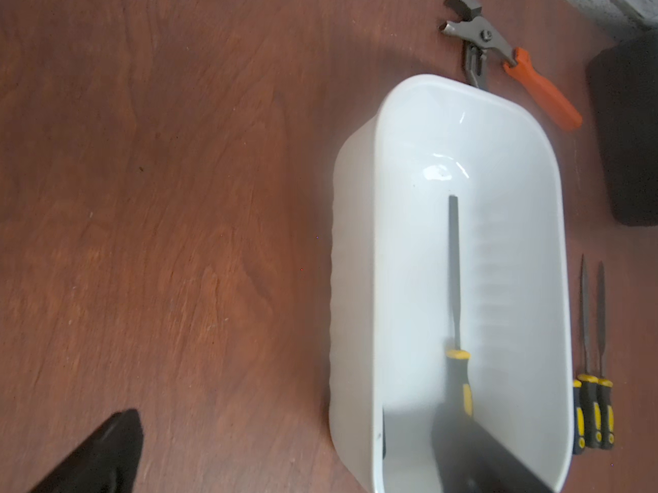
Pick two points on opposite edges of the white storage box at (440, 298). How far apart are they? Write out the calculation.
True size ≈ 16.4 cm
Endpoints: (331, 298), (568, 298)
Size in pixels = 568 − 331 = 237 px
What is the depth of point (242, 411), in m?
0.205
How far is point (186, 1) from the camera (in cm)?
21.8
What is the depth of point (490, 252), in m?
0.280
